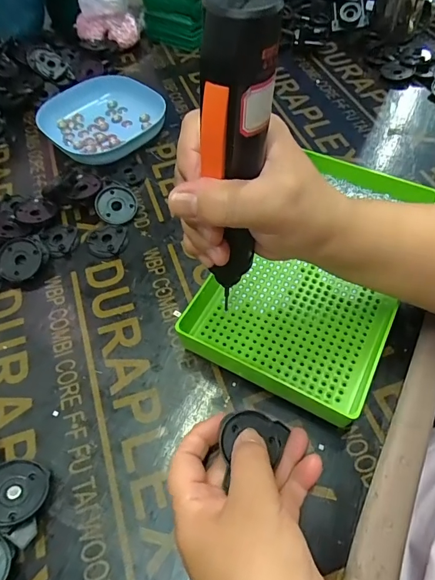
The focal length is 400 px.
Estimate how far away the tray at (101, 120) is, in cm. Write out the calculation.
Edge pixels: (35, 120), (164, 120)
True size ~ 16.3 cm
Size in the image = 164 - 35 = 129 px
Distance = focal length * true size / size in the image = 400 * 16.3 / 129 = 50.5 cm
